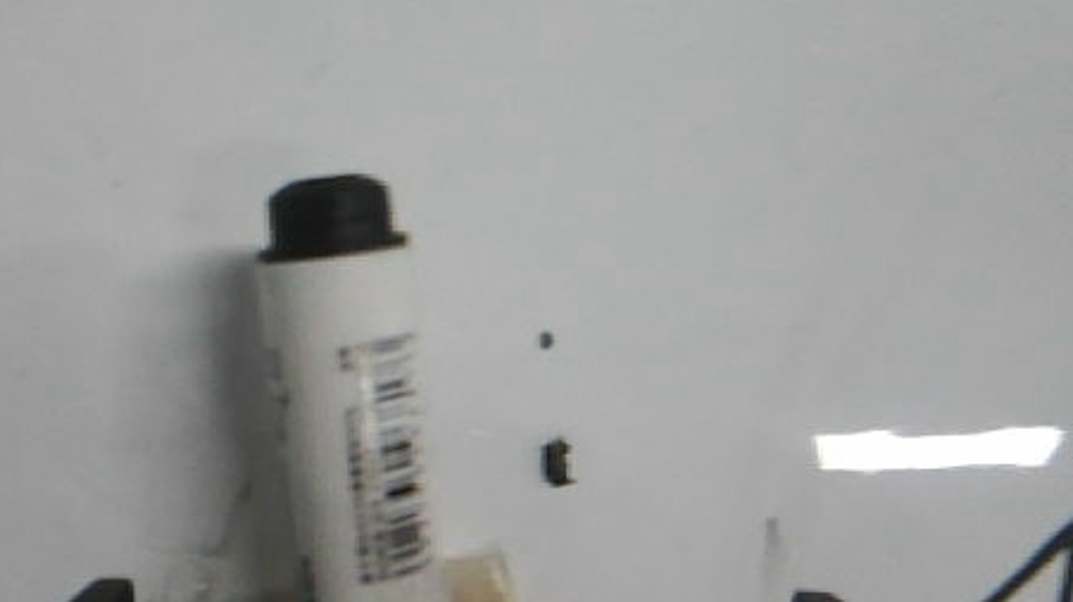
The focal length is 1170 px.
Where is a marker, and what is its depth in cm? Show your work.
Pixel: (334, 270)
Opposite edges: (297, 578), (437, 561)
Apparent span = √((437 - 297)² + (578 - 561)²) = 141 px
Physical span ≈ 1.5 cm
Depth = focal length · physical span / apparent span = 1170 · 1.5 / 141 = 12.4 cm
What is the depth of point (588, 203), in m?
0.15
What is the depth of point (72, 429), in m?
0.14
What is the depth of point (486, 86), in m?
0.15
